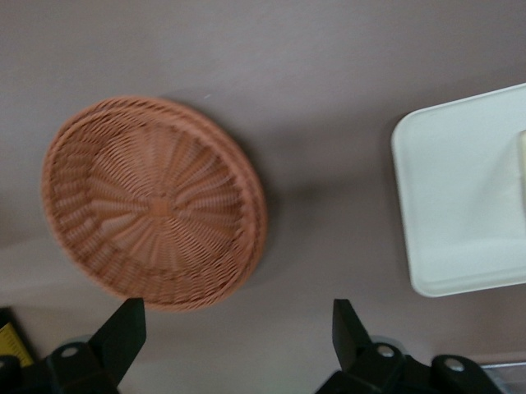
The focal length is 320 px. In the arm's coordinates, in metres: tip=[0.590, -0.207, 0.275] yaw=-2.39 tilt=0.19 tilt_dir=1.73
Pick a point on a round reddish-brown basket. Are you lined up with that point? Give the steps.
Round reddish-brown basket: at (152, 196)
Going straight down, the gripper lands at: (276, 174)
Gap right in the picture ≈ -0.170 m
Gap up in the picture ≈ -0.030 m
Picture right, in the arm's axes = (cos(yaw), sin(yaw)) = (cos(-2.39), sin(-2.39)) = (-0.731, -0.683)
Picture up, in the arm's axes = (-sin(yaw), cos(yaw)) = (0.683, -0.731)
Move = gap right · picture right + gap up · picture up = -0.170 · (-0.731, -0.683) + (-0.030) · (0.683, -0.731) = (0.104, 0.138) m
Target = tip + move = (0.590, -0.207) + (0.104, 0.138) = (0.694, -0.069) m
Length of the move = √(0.104² + 0.138²) = 0.173 m
Lined up (within 0.02 m)? 0.173 ≥ 0.02, so no
